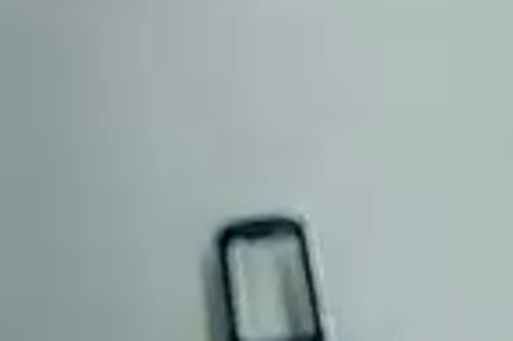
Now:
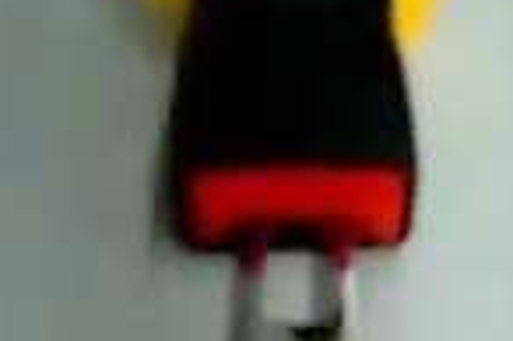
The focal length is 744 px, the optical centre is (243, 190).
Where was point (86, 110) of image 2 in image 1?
out of view
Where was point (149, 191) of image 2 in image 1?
out of view
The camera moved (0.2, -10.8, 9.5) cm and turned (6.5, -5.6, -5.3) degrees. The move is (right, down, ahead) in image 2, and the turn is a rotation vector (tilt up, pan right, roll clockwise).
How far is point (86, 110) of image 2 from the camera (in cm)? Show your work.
Same point in image 1: out of view, so can't triangulate
Depth by eye ≈ 19.5 cm
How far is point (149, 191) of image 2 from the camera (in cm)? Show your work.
Same point in image 1: out of view, so can't triangulate
Depth by eye ≈ 17.9 cm
